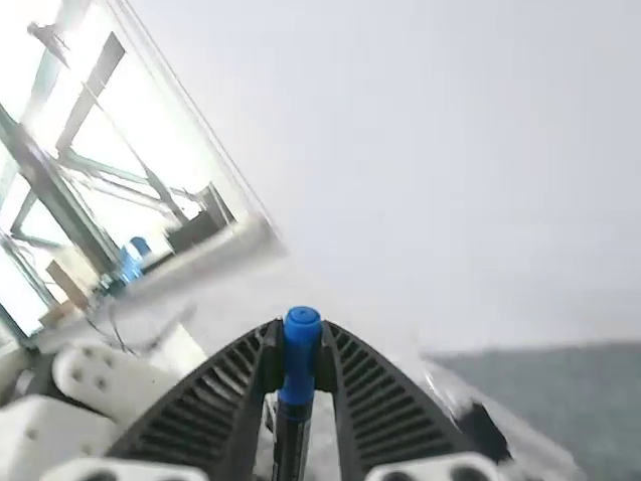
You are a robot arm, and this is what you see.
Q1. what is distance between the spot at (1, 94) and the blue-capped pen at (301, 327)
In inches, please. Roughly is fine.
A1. 49 in

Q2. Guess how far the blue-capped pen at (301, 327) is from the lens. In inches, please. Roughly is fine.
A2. 5 in

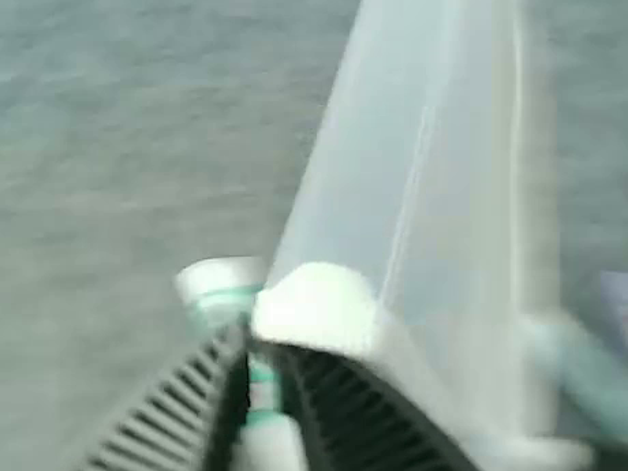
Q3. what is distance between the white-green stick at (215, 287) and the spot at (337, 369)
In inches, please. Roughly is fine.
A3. 5 in

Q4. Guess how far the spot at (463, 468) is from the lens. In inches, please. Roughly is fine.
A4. 3 in

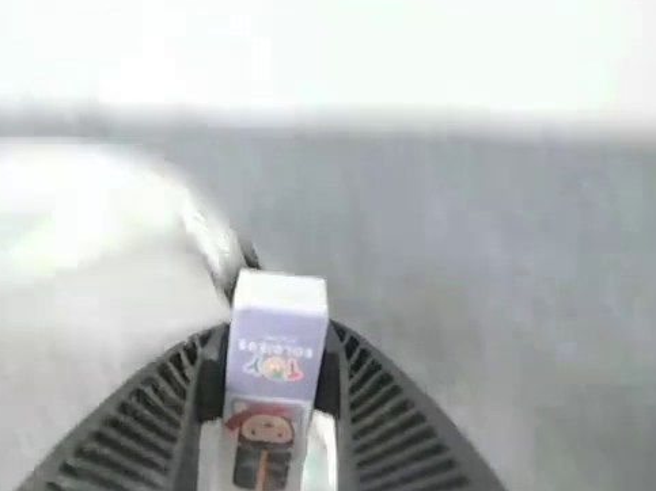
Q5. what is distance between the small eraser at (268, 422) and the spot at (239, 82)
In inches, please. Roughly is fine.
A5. 17 in

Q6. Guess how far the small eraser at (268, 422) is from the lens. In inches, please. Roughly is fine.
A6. 5 in

